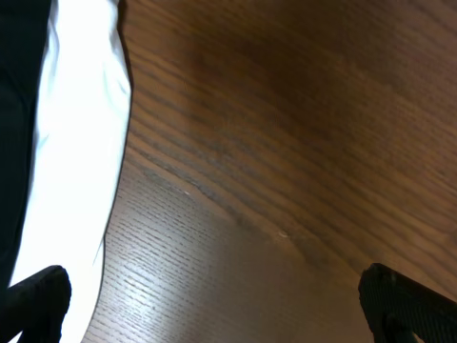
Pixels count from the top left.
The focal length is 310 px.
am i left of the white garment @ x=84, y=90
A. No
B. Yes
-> A.
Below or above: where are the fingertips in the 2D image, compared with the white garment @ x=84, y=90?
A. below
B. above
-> A.
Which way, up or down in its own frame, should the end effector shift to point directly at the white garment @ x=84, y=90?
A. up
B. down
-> A.
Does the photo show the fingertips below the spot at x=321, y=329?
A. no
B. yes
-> A.
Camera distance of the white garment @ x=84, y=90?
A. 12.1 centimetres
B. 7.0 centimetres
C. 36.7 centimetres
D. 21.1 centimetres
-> D.
